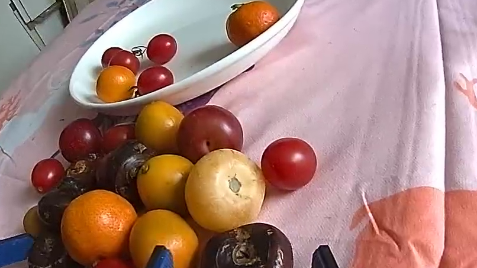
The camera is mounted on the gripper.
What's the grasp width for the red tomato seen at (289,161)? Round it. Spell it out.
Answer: one inch
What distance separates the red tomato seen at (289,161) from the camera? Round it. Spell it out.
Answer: seven inches
